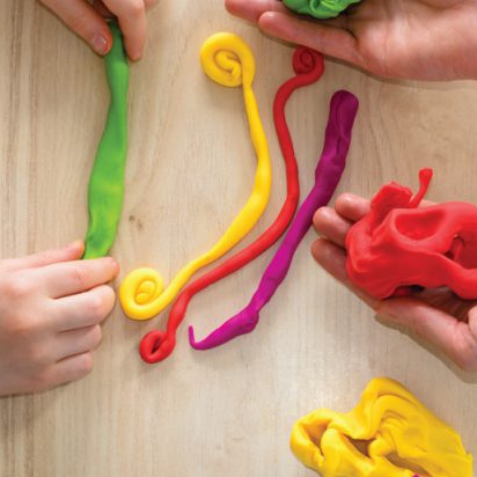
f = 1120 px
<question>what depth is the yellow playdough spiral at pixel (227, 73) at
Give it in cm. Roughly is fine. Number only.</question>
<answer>73</answer>
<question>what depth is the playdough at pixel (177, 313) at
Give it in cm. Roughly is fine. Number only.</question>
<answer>71</answer>
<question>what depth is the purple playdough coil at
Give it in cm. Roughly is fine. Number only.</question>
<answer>72</answer>
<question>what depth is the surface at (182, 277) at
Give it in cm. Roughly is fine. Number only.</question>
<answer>71</answer>
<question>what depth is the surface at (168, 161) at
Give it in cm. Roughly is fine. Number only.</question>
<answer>72</answer>
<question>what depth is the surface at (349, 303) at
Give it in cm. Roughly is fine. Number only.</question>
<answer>72</answer>
